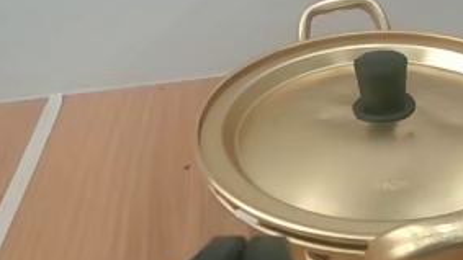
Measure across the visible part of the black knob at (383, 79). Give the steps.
Real span ≈ 3.2 cm
Edge pixels: (383, 49), (383, 123)
Apparent span = 123 - 49 = 74 px
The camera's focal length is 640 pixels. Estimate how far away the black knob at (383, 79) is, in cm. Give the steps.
Distance from the camera = focal length * real span / apparent span = 640 * 3.2 / 74 = 27.7 cm
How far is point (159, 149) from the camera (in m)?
0.42
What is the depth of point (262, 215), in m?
0.24
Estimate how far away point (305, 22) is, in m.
0.36
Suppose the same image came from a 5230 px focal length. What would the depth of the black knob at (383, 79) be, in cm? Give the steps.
Distance from the camera = focal length * real span / apparent span = 5230 * 3.2 / 74 = 226.2 cm
